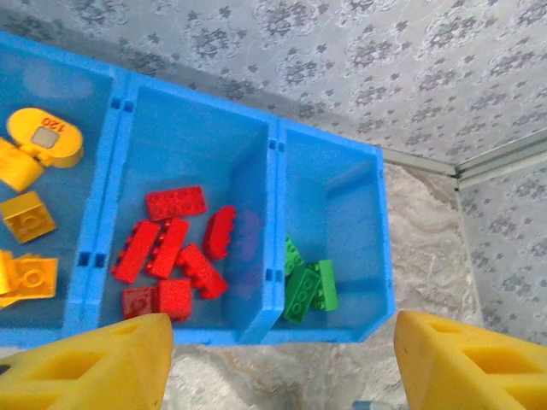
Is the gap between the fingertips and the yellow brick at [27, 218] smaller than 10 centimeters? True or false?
false
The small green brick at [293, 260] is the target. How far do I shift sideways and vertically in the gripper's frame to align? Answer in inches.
Shift 0.6 inches right and 7.0 inches down.
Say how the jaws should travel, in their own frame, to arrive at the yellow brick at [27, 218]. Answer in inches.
Move 9.2 inches left, 2.8 inches down and 7.9 inches forward.
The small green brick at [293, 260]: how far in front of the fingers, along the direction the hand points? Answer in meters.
0.291 meters more.
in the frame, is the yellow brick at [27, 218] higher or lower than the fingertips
The yellow brick at [27, 218] is higher in the frame.
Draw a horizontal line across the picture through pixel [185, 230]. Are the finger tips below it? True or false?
True.
